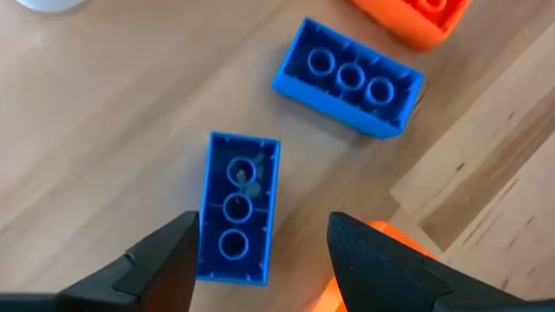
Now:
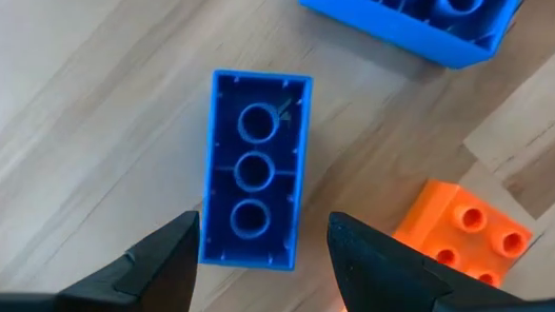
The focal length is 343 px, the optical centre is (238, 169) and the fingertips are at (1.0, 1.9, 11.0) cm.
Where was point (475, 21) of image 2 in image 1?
[389, 109]
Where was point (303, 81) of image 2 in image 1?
[274, 143]
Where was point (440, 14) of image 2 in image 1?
[367, 103]
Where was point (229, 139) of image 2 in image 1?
[219, 183]
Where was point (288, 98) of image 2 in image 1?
[262, 155]
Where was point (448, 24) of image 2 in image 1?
[372, 110]
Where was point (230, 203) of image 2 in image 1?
[218, 232]
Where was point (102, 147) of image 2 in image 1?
[113, 186]
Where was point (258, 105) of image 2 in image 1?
[242, 159]
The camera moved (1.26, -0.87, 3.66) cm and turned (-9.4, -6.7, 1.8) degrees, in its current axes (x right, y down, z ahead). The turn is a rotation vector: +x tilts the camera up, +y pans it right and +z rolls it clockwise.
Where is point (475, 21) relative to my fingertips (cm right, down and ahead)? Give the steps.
In image 1: (389, 109)
Lens distortion: small
Without the rotation = (389, 109) rotated by (9.4, 6.7, -1.8) degrees = (445, 37)
Parallax in x = 445 - 475 = -30 px
Pixels from centre = 445 - 238 = 207 px
Depth = (focal length · move right - pixels from centre · move ahead) / parallax = (343 · 1.26 - 207 · 3.66) / (-30) = (432.18 - 757.62) / (-30) = -325.44 / (-30) = 10.8 cm
Right of the camera ≈ 7.6 cm
Down from the camera ≈ -4.8 cm
Offset = (right, down, depth) - fingertips = (7.6, -4.8, 10.8) - (1.0, 1.9, 11.0) = (6.6, -6.7, -0.2) cm
Is that point where the fingertips would close? no
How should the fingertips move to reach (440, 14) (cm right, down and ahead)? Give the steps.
In image 1: (367, 103)
Lens distortion: small
Without the rotation = (367, 103) rotated by (9.4, 6.7, -1.8) degrees = (420, 31)
Parallax in x = 420 - 440 = -20 px
Pixels from centre = 420 - 238 = 182 px
Depth = (focal length · move right - pixels from centre · move ahead) / parallax = (343 · 1.26 - 182 · 3.66) / (-20) = (432.18 - 666.12) / (-20) = -233.94 / (-20) = 11.7 cm
Right of the camera ≈ 7.0 cm
Down from the camera ≈ -5.4 cm
Offset = (right, down, depth) - fingertips = (7.0, -5.4, 11.7) - (1.0, 1.9, 11.0) = (6.0, -7.3, 0.7) cm
Is that point where the fingertips would close? no
